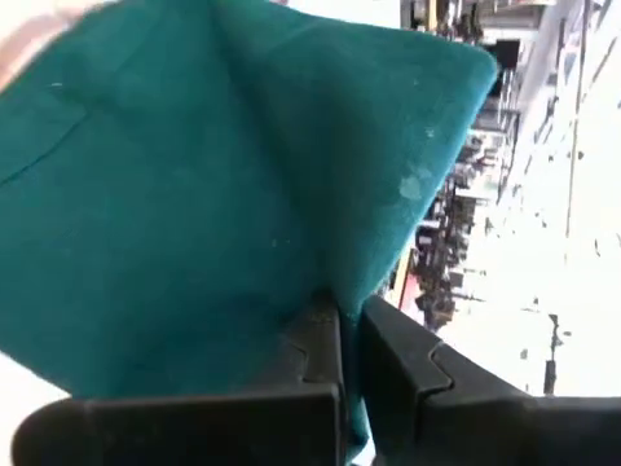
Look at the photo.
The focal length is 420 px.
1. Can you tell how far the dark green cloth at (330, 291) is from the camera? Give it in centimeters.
About 10.3 centimeters.
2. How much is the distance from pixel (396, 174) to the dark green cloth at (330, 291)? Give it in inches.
About 1.3 inches.
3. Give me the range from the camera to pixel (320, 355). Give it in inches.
About 2.7 inches.
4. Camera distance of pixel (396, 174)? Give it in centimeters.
About 9.9 centimeters.
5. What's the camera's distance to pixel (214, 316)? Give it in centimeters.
About 12.8 centimeters.
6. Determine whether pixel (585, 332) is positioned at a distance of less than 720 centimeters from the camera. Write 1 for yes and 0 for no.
1
